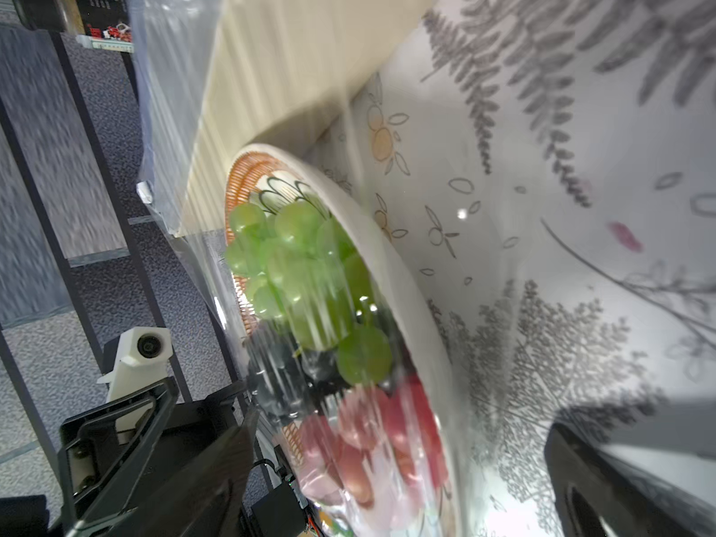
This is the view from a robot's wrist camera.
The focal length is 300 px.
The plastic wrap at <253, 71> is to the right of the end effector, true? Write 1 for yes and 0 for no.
0
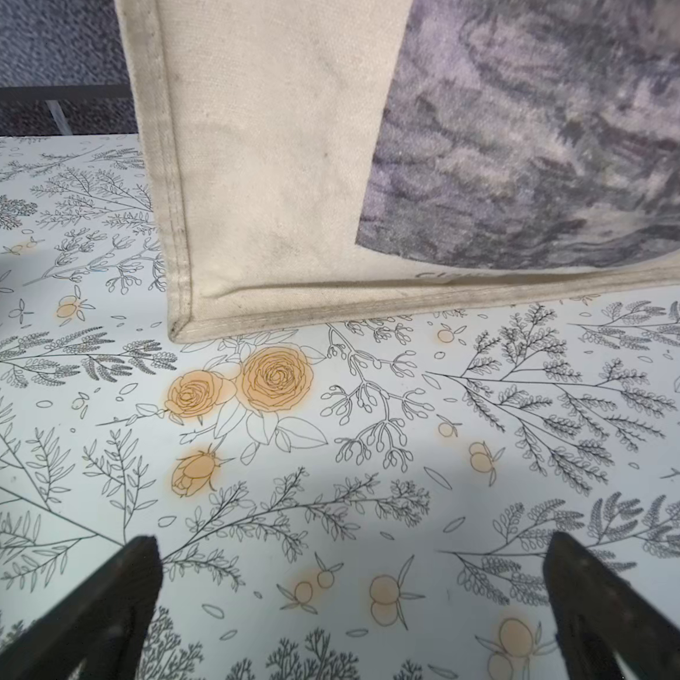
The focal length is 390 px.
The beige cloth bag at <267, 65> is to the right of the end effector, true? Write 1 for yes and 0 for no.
0
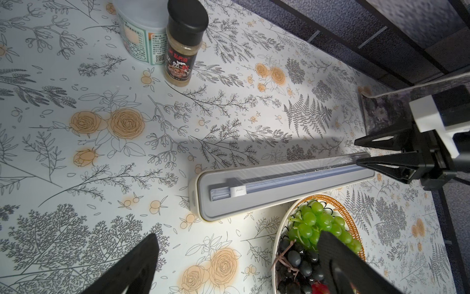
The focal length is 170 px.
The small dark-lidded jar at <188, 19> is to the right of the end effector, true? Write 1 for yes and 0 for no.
0
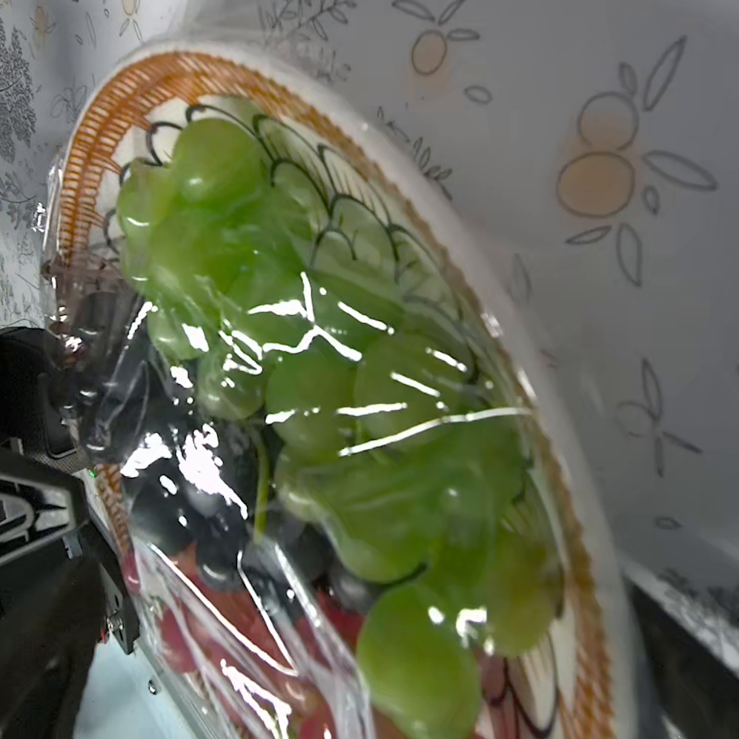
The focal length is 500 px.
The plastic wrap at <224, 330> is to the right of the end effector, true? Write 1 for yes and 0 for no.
0
